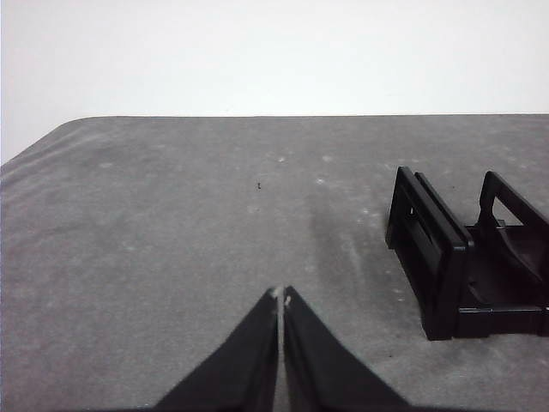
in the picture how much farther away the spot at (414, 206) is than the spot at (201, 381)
0.219 meters.
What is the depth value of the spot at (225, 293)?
0.312 meters.
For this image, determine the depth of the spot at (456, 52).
0.660 meters.
